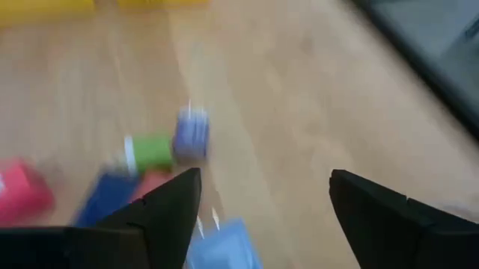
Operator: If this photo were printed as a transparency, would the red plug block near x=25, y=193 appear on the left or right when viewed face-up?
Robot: left
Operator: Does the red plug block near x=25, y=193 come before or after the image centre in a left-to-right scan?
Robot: before
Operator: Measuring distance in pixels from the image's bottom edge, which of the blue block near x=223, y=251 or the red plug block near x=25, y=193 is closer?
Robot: the blue block
